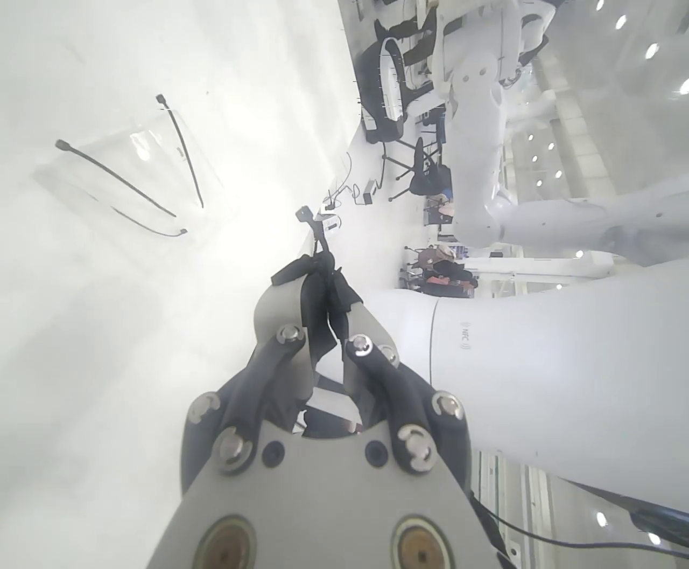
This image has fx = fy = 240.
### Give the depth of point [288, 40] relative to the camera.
0.359 m

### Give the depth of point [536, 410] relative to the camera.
0.255 m

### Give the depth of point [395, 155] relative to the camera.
3.027 m

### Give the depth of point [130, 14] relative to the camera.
0.194 m

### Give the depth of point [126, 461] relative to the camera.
0.206 m

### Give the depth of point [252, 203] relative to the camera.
0.313 m

